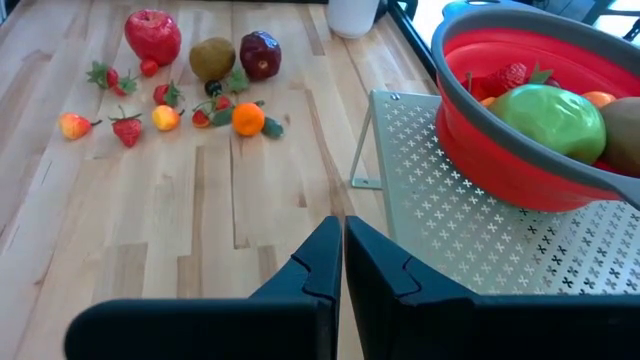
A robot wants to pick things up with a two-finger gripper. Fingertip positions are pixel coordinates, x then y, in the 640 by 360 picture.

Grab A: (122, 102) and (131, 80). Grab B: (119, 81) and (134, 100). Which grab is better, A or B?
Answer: A

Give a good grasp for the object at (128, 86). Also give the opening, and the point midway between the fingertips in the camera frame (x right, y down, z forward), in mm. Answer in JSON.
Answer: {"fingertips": [[112, 95], [145, 87]], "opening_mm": 45, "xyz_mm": [-272, -127, 469]}

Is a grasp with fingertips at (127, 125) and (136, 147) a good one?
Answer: Yes

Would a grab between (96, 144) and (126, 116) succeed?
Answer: No

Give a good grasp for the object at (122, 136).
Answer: [[115, 150], [141, 120]]

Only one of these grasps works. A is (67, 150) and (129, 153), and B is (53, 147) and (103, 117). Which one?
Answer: B

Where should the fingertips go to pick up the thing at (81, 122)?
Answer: [[62, 149], [87, 114]]

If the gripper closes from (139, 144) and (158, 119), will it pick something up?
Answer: No

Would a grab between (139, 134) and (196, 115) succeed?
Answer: No

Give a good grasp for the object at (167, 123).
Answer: [[151, 127], [184, 126]]

